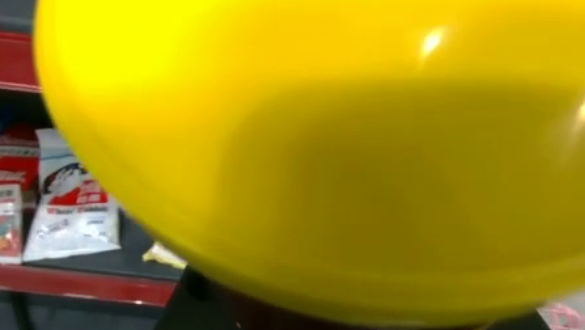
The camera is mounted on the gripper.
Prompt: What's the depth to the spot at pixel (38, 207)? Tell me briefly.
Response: Maybe 66 cm.

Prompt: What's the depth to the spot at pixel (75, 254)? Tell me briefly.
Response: Maybe 65 cm.

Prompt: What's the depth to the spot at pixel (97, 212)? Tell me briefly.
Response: Maybe 66 cm.

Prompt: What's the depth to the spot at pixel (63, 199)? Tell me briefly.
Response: Maybe 66 cm.

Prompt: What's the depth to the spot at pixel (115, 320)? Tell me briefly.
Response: Maybe 98 cm.

